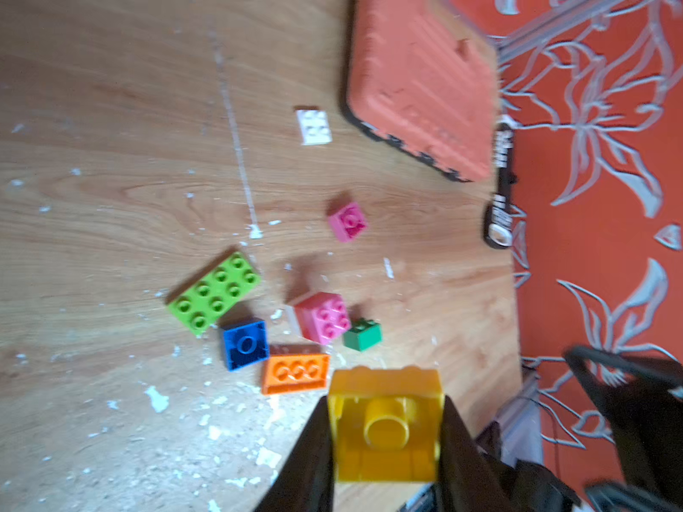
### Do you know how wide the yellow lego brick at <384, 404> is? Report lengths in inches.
Roughly 1.2 inches

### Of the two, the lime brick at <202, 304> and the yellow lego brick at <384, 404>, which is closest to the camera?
The yellow lego brick

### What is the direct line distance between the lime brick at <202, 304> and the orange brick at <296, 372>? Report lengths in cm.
Roughly 10.7 centimeters

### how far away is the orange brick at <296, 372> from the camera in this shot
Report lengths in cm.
Roughly 28.2 centimeters

